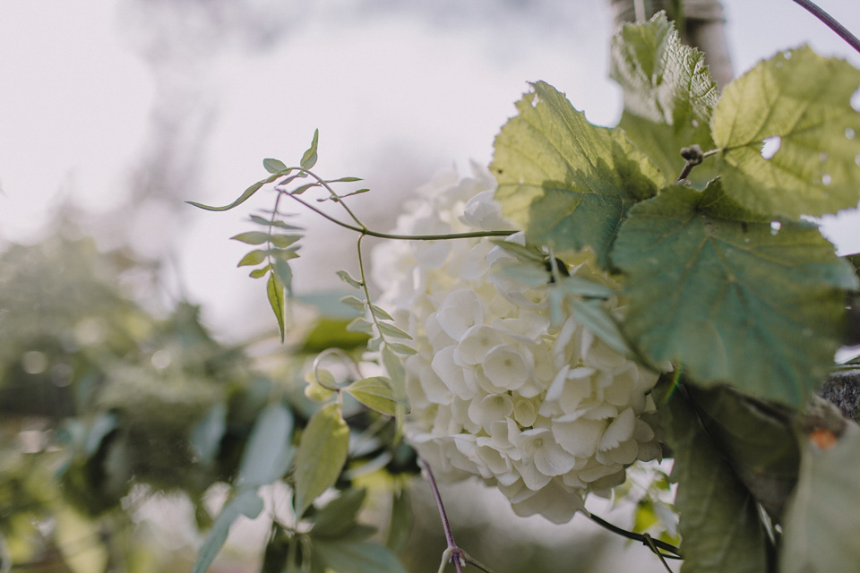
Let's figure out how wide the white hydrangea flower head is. About 160 mm
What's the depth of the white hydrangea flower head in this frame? About 292 mm
